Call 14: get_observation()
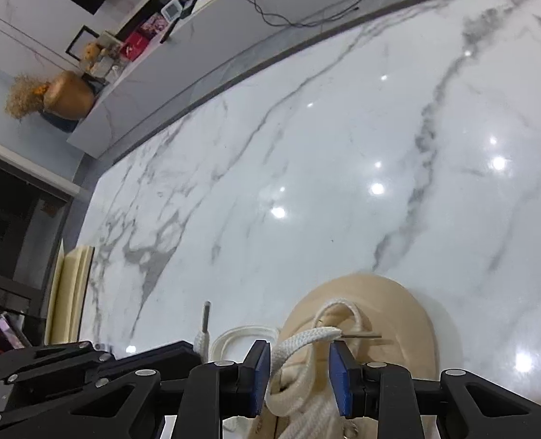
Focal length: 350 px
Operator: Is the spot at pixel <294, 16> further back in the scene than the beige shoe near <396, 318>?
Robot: Yes
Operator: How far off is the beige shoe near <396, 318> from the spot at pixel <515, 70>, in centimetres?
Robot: Approximately 25.4 cm
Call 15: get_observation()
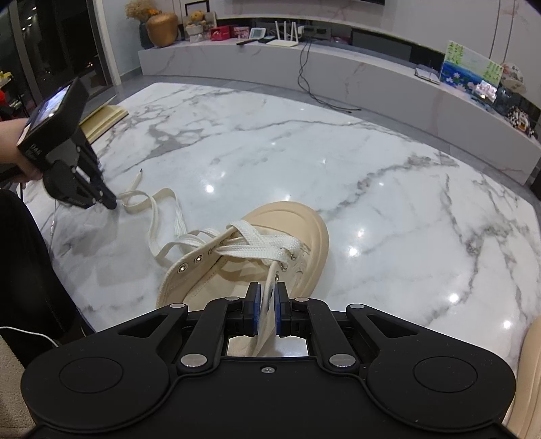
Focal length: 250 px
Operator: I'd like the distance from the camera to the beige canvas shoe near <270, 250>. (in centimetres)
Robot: Approximately 19.2 cm
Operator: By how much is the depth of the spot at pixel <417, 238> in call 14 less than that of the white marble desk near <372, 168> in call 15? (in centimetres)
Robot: 12.0 cm
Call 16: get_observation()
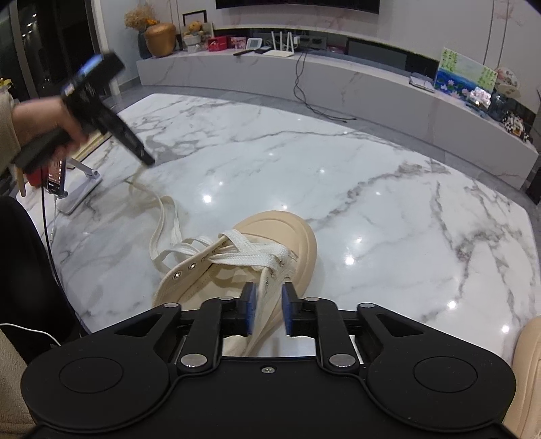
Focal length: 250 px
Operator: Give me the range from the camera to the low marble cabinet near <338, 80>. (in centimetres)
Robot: Approximately 128.7 cm
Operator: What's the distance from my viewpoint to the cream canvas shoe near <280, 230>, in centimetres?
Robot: Approximately 24.6 cm
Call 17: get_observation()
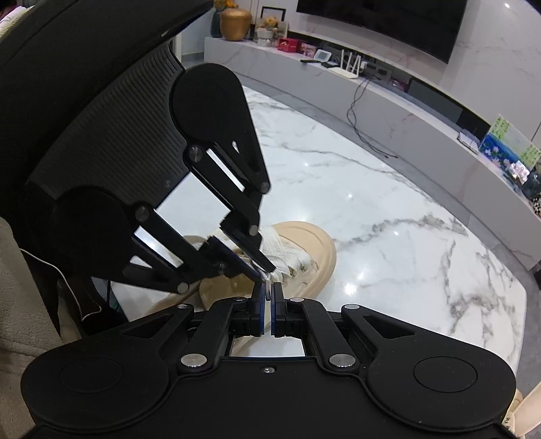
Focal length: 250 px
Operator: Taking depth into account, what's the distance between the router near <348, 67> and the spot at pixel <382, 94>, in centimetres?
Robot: Approximately 38.7 cm
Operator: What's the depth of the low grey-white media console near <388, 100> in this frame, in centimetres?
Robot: Approximately 126.9 cm
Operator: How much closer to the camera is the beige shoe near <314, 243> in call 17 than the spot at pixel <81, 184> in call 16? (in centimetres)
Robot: 12.6 cm
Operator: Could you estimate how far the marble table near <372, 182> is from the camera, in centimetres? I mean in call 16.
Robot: Approximately 38.4 cm
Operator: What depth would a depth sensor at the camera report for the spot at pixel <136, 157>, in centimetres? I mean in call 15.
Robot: Approximately 42.0 cm
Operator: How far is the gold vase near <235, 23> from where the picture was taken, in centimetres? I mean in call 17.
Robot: Approximately 173.8 cm
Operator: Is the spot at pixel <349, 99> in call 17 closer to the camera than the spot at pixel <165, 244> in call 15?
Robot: No
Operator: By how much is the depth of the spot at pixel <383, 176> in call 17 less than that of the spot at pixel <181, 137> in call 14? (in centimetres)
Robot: 10.4 cm
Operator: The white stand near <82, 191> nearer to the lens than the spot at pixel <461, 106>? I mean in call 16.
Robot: Yes
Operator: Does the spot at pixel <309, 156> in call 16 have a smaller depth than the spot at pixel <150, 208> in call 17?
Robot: No
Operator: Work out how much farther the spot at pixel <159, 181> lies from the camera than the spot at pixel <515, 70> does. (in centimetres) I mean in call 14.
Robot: Approximately 33.7 cm
